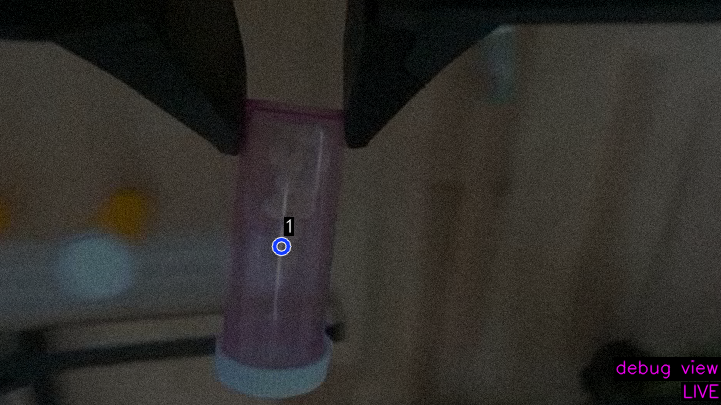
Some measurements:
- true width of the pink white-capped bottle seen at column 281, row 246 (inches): 0.9
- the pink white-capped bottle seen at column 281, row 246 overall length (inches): 2.5
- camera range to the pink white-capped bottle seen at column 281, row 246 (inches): 4.3
